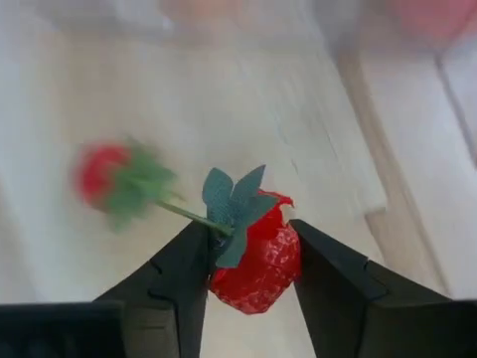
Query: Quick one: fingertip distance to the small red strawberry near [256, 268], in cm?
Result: It measures 2.4 centimetres.
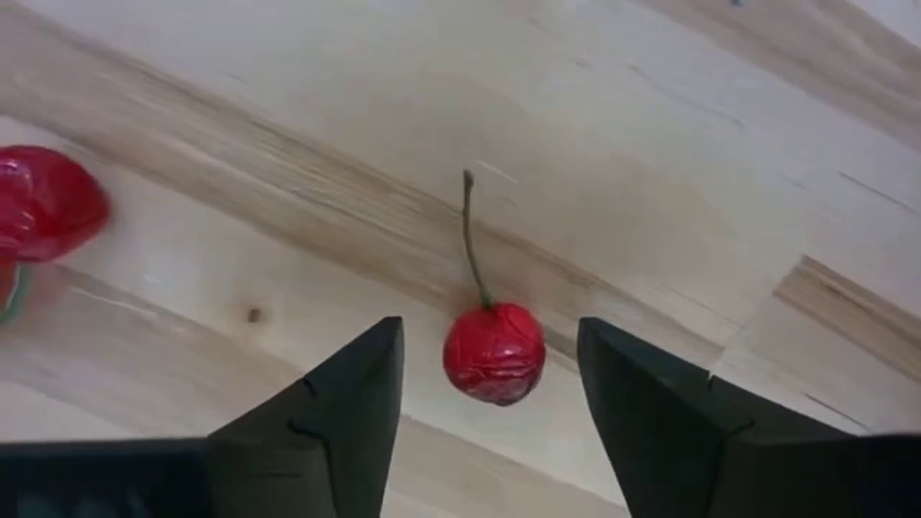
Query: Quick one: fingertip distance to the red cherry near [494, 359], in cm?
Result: It measures 0.9 centimetres.
